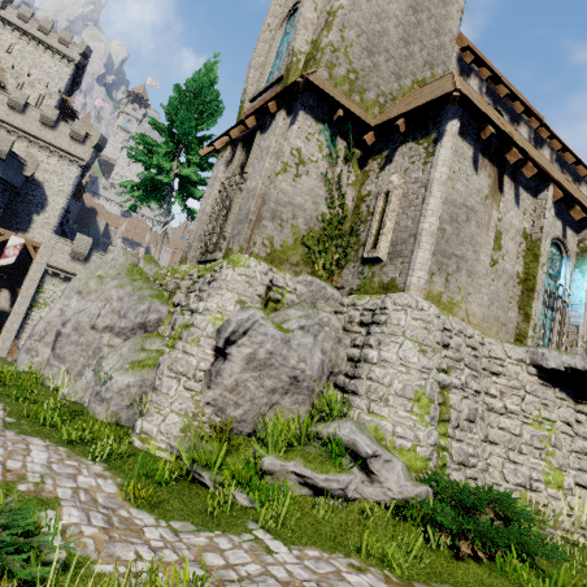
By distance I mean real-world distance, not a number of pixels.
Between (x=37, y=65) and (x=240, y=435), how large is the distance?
5946 cm

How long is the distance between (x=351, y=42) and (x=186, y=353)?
462 inches

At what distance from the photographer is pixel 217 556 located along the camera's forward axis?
5.18 m

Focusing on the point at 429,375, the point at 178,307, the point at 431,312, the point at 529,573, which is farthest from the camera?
the point at 178,307

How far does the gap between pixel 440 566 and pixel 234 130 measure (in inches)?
548

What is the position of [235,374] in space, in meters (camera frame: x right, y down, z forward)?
(-1.28, 1.73, 9.05)

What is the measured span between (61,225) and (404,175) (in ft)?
195

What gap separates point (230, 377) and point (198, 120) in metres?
17.1

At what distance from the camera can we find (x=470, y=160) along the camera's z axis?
1246 cm

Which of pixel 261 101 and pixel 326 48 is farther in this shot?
pixel 261 101

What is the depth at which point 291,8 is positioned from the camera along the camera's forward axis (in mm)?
16324

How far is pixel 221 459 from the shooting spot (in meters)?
7.69

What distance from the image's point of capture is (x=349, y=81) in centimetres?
1383

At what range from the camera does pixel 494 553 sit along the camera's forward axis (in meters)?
6.82

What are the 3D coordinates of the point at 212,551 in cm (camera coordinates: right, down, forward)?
(-103, 315, 529)

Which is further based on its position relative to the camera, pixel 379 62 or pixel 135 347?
pixel 379 62

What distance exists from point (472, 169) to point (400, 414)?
766 cm

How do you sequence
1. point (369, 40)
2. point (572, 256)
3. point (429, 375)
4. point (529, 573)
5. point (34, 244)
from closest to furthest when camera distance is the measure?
point (529, 573) < point (429, 375) < point (369, 40) < point (572, 256) < point (34, 244)

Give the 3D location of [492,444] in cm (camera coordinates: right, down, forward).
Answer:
(486, 370, 1130)

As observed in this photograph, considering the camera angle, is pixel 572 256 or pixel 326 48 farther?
pixel 572 256

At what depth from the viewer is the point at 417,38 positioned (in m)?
15.9

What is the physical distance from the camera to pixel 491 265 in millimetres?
12973

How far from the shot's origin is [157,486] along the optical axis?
6.75 m
